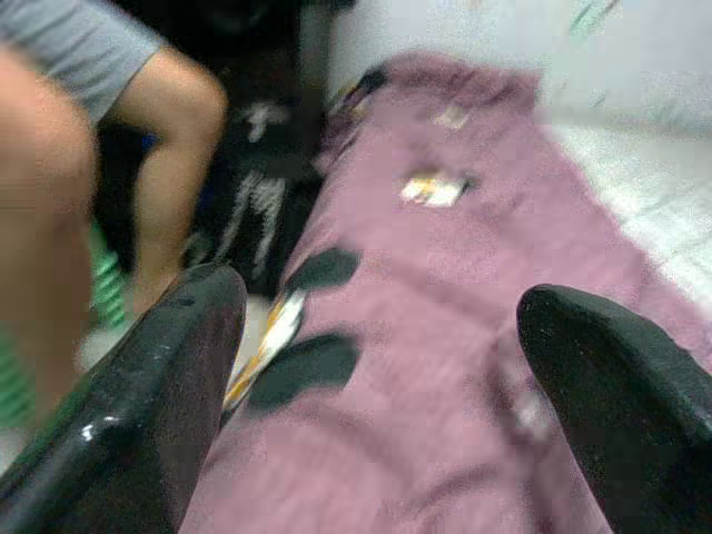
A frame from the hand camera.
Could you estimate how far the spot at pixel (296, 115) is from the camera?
42.7 inches
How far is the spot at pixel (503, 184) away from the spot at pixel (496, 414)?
20.7 inches
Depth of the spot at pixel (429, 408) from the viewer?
11.9 inches
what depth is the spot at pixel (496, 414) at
11.8 inches
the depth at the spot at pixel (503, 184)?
29.4 inches
